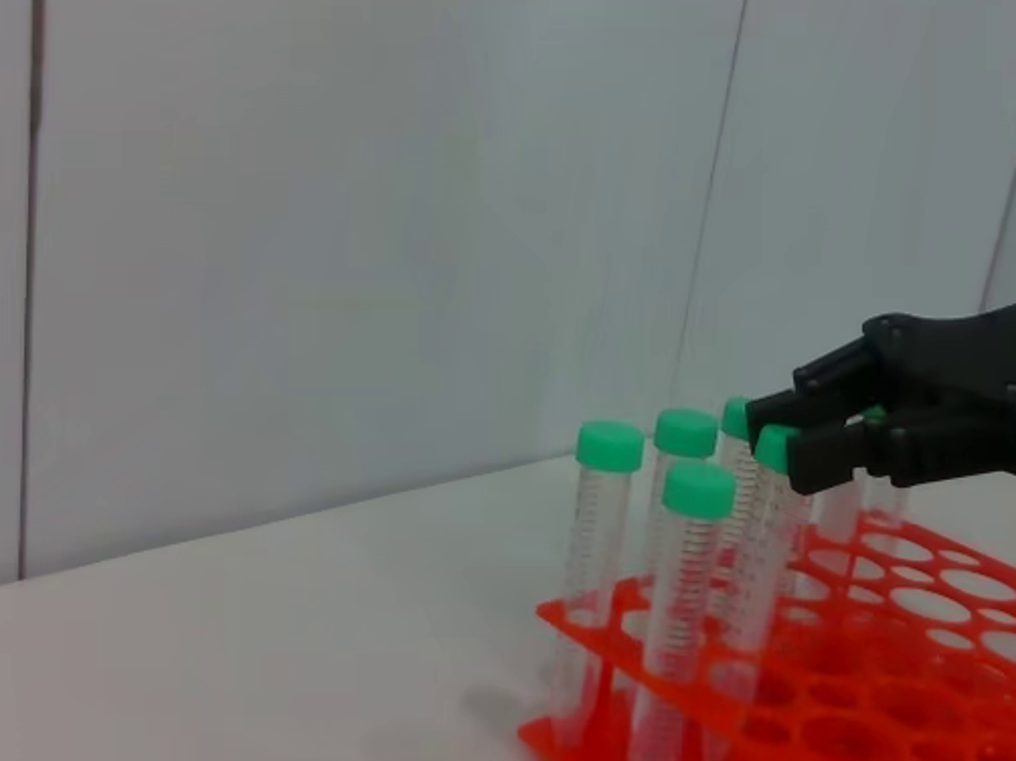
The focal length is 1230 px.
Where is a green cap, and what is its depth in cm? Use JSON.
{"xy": [699, 488], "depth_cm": 34.6}
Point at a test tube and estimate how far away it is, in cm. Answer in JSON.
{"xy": [610, 448], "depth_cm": 36.5}
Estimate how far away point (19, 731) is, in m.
0.384
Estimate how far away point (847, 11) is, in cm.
73.2
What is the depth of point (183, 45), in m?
0.459
